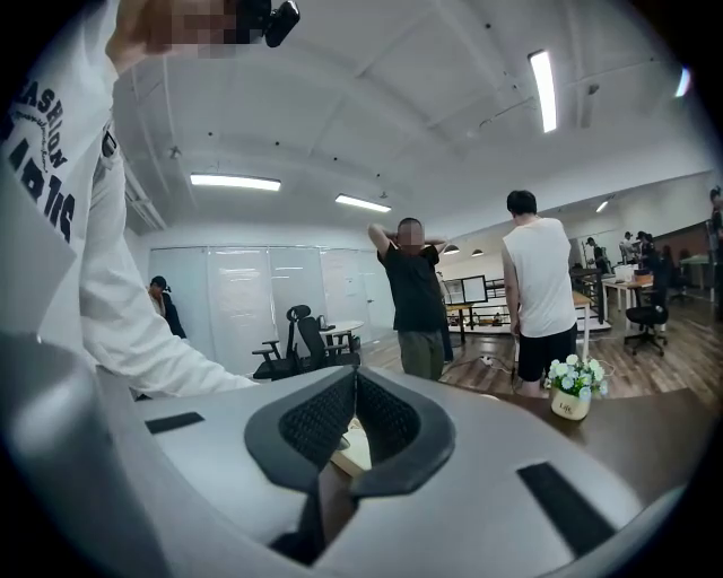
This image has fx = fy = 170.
Is pixel (x=236, y=166) nearer to the point the photo was taken from than pixel (x=382, y=178)?
=> yes
Camera-to-pixel (x=329, y=336) range, in feet? A rough figure will do.
=> about 9 feet
I'd like the distance from the camera to pixel (x=477, y=336). Give it in feet. A rough figure will do.
=> about 10 feet
Would you say pixel (x=275, y=242) sits under 20 feet away from the camera?
=> yes
Can you tell how far pixel (x=414, y=131) is from the camera, in feet? A rough figure will do.
=> about 8 feet
Looking at this photo, what's the depth of pixel (x=296, y=316), in feet? A rough figure will do.
=> about 7 feet
How far are pixel (x=414, y=131) and pixel (x=296, y=316) from each other, in feet? A rough figure will do.
=> about 12 feet
